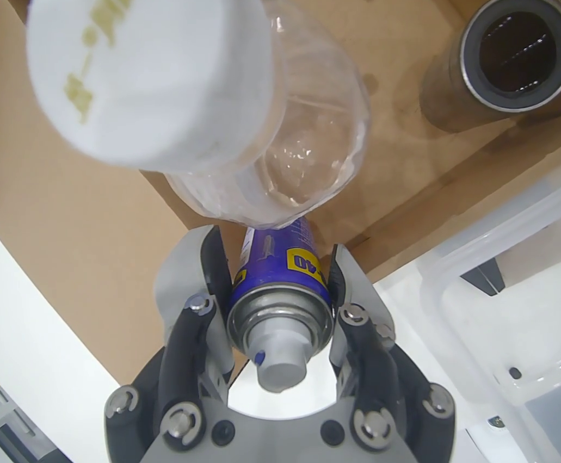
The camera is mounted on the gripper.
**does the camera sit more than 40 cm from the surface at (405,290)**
no

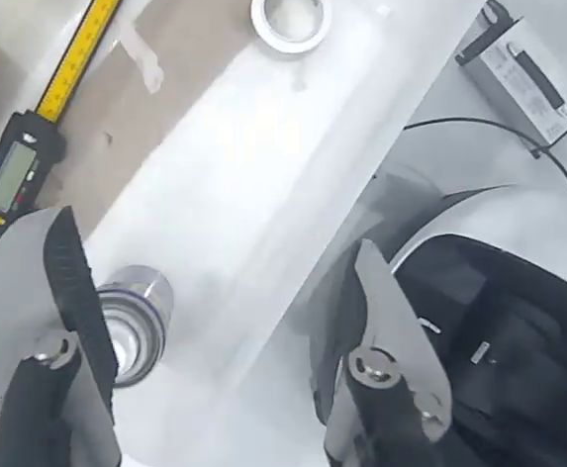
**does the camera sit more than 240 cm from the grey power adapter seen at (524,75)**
no

